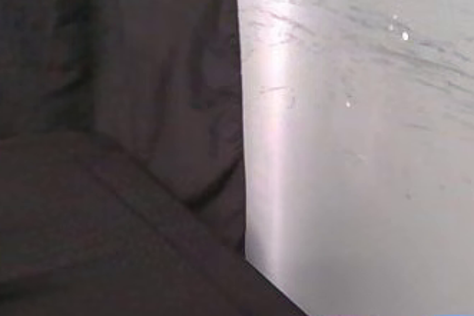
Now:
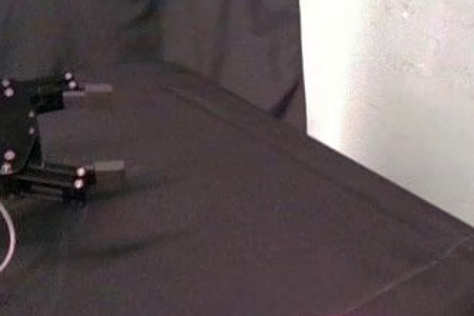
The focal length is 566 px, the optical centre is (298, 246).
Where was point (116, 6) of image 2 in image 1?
[44, 74]
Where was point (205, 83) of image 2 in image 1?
[128, 163]
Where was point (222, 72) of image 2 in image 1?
[158, 145]
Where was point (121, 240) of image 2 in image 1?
out of view
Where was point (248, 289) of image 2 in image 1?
out of view
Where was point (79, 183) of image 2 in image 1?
out of view
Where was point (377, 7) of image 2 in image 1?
[322, 93]
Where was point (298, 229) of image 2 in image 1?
out of view
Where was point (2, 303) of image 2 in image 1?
out of view
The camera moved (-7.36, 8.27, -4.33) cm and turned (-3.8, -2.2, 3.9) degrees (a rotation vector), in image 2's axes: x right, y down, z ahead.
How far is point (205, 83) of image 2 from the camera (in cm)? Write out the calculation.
Match in image 1: (128, 163)
Lens distortion: small
With the camera's turn undone = (128, 163) rotated by (3.8, 2.2, -3.9) degrees = (143, 136)
Disparity in x = 143 - 205 = -62 px
Pixels from centre = 143 - 298 = -155 px
Depth = (focal length * move right - pixels from centre * move ahead) / disparity = (566 * (-7.36) - (-155) * (-4.33)) / (-62) = (-4165.76 - 671.15) / (-62) = -4836.91 / (-62) = 78.0 cm
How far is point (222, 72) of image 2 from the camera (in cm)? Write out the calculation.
Match in image 1: (158, 145)
Lens distortion: small
With the camera's turn undone = (158, 145) rotated by (3.8, 2.2, -3.9) degrees = (171, 116)
Disparity in x = 171 - 222 = -51 px
Pixels from centre = 171 - 298 = -127 px
Depth = (focal length * move right - pixels from centre * move ahead) / disparity = (566 * (-7.36) - (-127) * (-4.33)) / (-51) = (-4165.76 - 549.91) / (-51) = -4715.67 / (-51) = 92.5 cm
